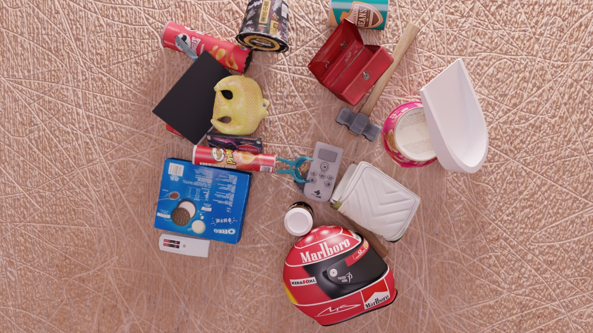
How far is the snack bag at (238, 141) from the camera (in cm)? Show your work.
Edges: (206, 138), (263, 146)
True size across the view ≈ 15.3 cm
Size in pixels = sqrt((263 - 206)^2 + (146 - 138)^2) = 58 px
Focal length ≈ 430 px
Distance = focal length * true size / size in pixels = 430 * 15.3 / 58 = 113.4 cm
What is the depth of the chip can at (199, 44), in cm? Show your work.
Edges: (162, 32), (250, 61)
True size across the view ≈ 24.7 cm
Size in pixels = sqrt((250 - 162)^2 + (61 - 32)^2) = 93 px
Distance = focal length * true size / size in pixels = 430 * 24.7 / 93 = 114.2 cm
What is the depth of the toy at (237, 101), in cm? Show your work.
Edges: (240, 75), (240, 135)
True size across the view ≈ 15.9 cm
Size in pixels = 135 - 75 = 60 px
Distance = focal length * true size / size in pixels = 430 * 15.9 / 60 = 114.0 cm
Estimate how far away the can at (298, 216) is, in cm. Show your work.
Edges: (298, 201), (298, 236)
True size across the view ≈ 9.2 cm
Size in pixels = 236 - 201 = 35 px
Distance = focal length * true size / size in pixels = 430 * 9.2 / 35 = 113.0 cm
